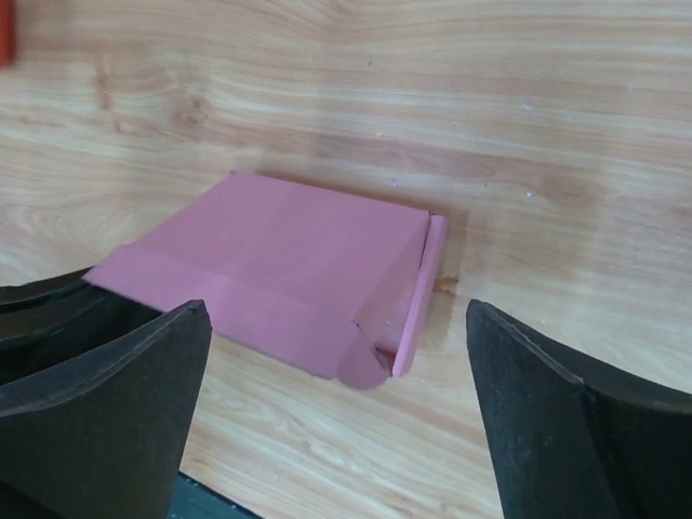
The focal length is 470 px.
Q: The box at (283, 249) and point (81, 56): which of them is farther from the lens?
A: point (81, 56)
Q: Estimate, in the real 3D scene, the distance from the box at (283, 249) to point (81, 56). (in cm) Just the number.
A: 26.1
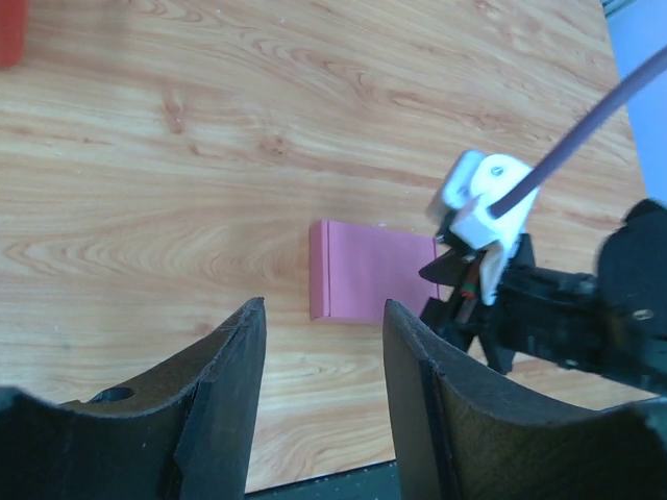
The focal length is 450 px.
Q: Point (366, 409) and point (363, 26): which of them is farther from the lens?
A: point (363, 26)
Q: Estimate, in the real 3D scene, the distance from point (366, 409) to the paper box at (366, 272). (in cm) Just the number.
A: 11.7
